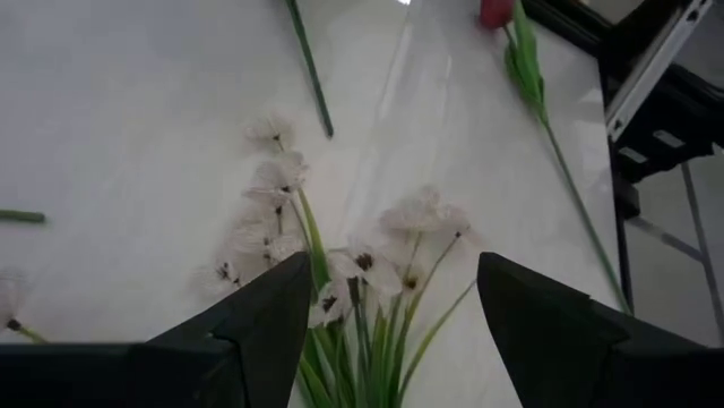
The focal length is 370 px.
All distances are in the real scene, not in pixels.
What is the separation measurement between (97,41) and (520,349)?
27.0 cm

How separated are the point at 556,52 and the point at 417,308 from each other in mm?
353

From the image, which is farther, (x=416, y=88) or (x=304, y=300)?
(x=416, y=88)

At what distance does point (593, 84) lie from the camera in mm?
413

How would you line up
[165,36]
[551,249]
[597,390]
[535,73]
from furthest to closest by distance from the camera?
1. [535,73]
2. [551,249]
3. [165,36]
4. [597,390]

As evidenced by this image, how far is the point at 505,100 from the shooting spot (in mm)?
340

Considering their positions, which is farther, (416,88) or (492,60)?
(492,60)

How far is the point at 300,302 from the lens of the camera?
0.092 metres

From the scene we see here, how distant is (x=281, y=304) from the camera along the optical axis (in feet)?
0.253

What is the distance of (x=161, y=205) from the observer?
0.643ft

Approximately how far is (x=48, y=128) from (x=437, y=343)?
9.71 inches

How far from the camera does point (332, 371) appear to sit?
18.3 cm

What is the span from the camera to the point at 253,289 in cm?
7.8

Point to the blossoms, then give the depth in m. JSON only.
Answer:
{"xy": [338, 272], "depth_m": 0.198}

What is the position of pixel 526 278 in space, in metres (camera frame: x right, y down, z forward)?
(0.038, 0.017, 0.086)

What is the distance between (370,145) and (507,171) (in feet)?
0.405

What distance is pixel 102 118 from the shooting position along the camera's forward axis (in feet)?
0.660

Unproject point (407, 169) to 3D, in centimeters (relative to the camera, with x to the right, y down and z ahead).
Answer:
(3.2, -2.8, 26.6)
